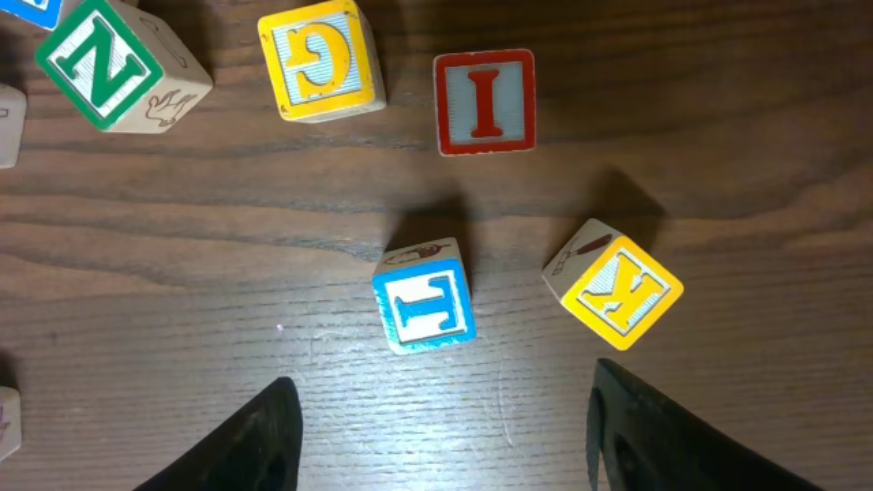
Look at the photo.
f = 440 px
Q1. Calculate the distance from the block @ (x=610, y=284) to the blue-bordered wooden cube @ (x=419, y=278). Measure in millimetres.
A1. Roughly 63 mm.

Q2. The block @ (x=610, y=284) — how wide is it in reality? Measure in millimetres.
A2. Roughly 40 mm.

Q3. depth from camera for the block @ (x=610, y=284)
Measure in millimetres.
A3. Roughly 146 mm.

